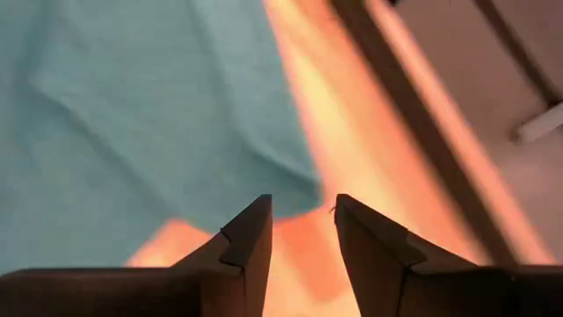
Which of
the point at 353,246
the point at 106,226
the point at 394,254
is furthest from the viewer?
the point at 106,226

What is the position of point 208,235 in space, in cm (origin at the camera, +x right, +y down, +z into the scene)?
(-5.4, 5.9, 21.9)

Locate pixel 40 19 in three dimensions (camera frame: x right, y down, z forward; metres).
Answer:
(-0.196, -0.114, 0.232)

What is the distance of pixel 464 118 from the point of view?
0.228m

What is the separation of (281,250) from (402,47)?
0.620 feet

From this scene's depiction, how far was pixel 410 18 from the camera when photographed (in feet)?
0.769

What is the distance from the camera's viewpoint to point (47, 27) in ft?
0.761

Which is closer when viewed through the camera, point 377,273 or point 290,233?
point 377,273

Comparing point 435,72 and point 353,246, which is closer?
point 353,246

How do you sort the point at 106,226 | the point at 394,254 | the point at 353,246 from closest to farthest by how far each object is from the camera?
1. the point at 394,254
2. the point at 353,246
3. the point at 106,226

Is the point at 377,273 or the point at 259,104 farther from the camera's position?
the point at 259,104

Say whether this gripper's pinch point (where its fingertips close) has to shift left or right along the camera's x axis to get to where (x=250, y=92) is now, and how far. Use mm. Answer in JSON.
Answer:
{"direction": "left", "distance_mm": 34}

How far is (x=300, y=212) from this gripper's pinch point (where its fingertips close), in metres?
0.115

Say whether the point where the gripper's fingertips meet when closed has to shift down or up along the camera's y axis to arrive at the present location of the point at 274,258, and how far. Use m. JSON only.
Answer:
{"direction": "down", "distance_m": 0.058}

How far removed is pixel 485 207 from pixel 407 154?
7.3 centimetres

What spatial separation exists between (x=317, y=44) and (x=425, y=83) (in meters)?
0.093

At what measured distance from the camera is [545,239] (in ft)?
0.723

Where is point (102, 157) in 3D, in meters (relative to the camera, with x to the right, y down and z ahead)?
(-0.138, -0.001, 0.223)

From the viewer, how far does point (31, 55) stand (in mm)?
229

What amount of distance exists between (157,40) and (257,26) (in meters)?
0.083

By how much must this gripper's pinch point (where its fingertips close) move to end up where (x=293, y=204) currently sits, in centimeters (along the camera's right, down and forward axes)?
(0.0, 1.7, 11.3)

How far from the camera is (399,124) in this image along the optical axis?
0.229 metres

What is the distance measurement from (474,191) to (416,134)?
6.4 cm

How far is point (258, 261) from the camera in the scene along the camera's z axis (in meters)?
0.070

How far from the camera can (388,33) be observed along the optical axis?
0.768ft

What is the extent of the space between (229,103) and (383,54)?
0.432 feet

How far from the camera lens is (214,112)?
22.9cm
